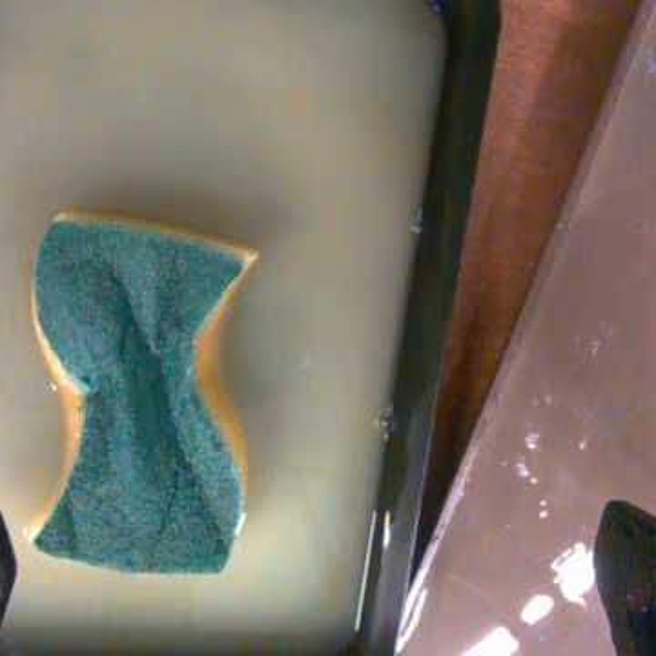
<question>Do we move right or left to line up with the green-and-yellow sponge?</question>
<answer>left</answer>
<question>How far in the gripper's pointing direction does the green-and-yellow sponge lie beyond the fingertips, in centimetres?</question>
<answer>9 centimetres</answer>
